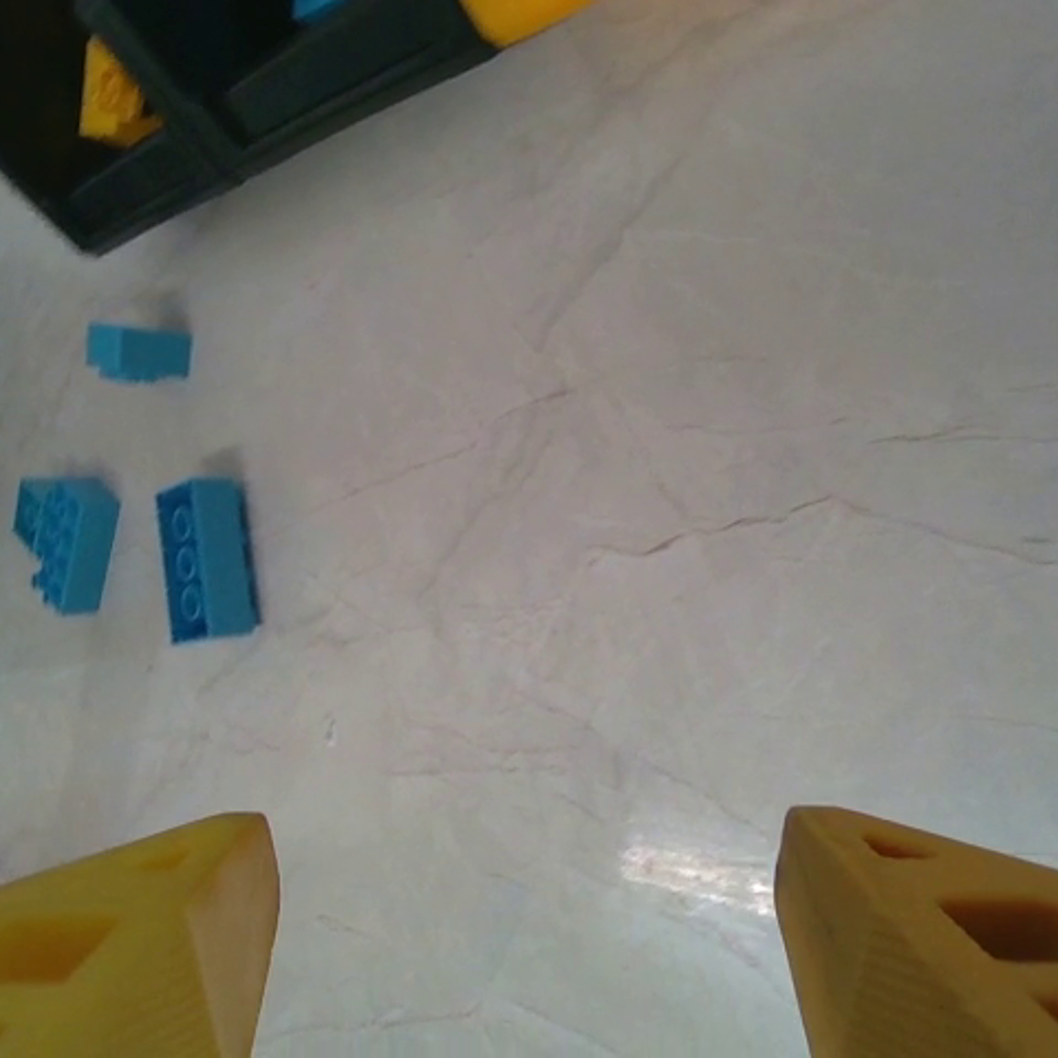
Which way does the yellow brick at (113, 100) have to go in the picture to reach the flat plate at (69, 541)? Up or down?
down
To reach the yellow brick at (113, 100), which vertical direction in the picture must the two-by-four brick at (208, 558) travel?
up
